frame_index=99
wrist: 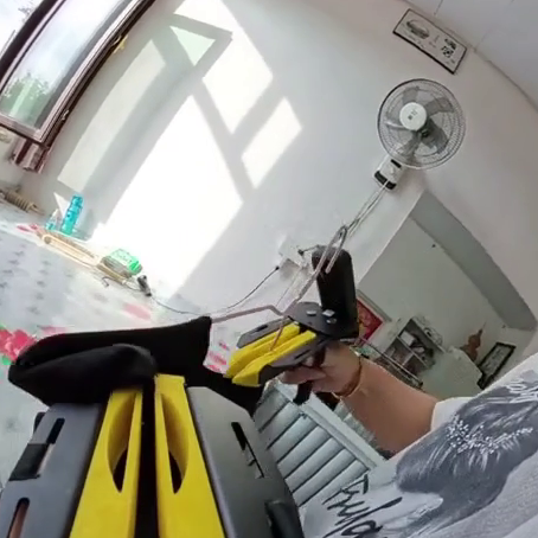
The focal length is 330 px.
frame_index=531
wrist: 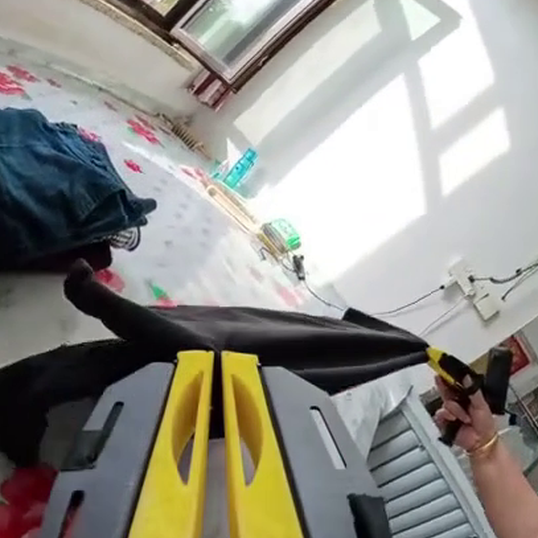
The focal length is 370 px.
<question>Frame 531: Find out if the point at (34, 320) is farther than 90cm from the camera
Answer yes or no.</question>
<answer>no</answer>
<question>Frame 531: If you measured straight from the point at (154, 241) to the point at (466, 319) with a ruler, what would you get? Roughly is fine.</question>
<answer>~154cm</answer>
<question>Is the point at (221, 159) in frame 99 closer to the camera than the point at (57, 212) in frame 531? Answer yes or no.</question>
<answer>no</answer>
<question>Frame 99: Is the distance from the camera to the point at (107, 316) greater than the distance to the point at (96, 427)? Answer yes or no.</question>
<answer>yes</answer>
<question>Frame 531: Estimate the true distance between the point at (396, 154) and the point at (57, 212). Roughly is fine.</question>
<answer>~174cm</answer>
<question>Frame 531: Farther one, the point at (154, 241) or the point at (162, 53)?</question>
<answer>the point at (162, 53)</answer>
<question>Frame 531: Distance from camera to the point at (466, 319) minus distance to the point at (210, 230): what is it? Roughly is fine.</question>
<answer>~37cm</answer>
